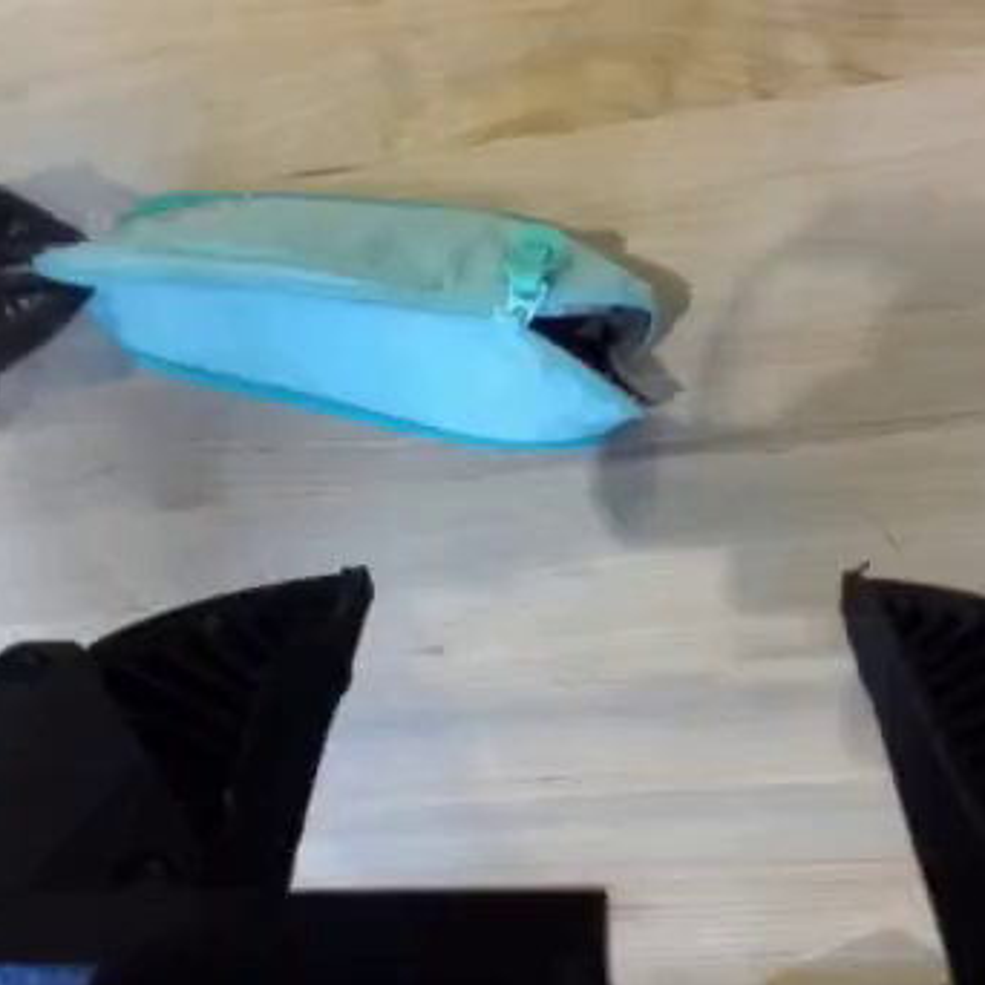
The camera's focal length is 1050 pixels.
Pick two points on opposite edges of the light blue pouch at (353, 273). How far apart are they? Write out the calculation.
Real size ≈ 8.6 cm
Endpoints: (326, 410), (369, 199)
Apparent size = √((369 - 326)² + (410 - 199)²) = 215 px
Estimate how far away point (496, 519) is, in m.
0.46
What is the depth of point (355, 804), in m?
0.49
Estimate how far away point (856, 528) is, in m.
0.43
